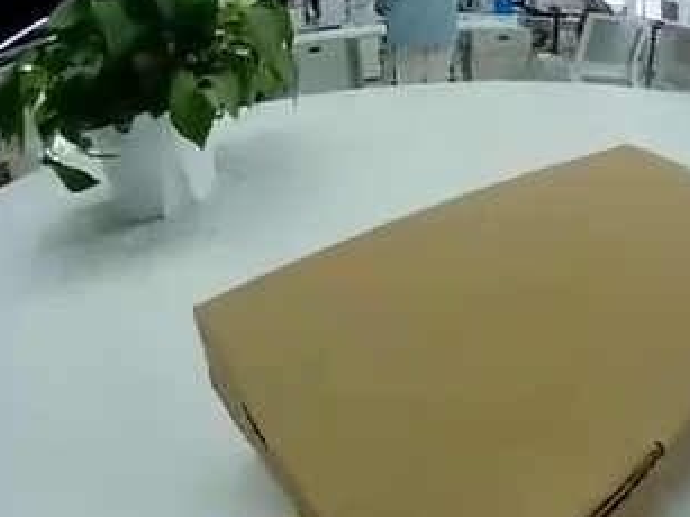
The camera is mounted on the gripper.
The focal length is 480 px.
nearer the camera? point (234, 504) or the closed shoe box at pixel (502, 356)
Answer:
closed shoe box at pixel (502, 356)
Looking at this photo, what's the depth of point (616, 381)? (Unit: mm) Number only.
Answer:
109
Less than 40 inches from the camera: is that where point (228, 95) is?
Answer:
yes
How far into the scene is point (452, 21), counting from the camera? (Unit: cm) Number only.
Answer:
241.4
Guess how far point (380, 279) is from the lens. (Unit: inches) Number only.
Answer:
6.5
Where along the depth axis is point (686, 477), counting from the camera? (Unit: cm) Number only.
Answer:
16.2
